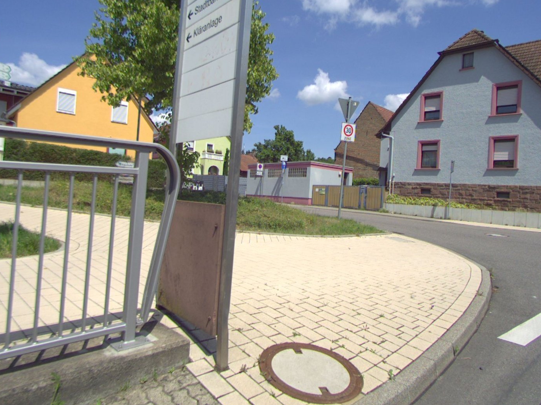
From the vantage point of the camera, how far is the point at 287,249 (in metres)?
7.27

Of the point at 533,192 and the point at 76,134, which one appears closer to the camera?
the point at 76,134

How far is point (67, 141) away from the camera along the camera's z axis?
2.17 metres

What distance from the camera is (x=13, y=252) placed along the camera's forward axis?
5.15 meters

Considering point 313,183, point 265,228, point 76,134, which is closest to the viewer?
point 76,134

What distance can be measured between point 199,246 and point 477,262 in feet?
18.3

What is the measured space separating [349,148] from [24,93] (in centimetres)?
2876

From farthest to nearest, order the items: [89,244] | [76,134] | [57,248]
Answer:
[89,244] > [57,248] > [76,134]

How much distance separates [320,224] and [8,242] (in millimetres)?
8083

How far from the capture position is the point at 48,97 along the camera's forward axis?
24.7 meters

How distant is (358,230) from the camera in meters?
11.0

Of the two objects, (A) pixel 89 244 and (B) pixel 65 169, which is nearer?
(B) pixel 65 169

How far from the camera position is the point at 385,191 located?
24857 millimetres

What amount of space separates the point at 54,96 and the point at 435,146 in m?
24.4

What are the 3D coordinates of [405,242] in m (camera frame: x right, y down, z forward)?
(3.50, 0.99, 10.19)

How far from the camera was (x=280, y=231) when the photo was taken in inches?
384

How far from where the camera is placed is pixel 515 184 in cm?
2041

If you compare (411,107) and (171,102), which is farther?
(411,107)

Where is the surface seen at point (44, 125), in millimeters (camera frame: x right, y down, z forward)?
(-14707, -4866, 24639)

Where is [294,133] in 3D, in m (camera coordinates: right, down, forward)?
(3.49, -9.59, 55.47)

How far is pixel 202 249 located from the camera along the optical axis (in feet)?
21.7

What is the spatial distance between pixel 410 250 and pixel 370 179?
89.6ft

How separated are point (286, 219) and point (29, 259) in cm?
652
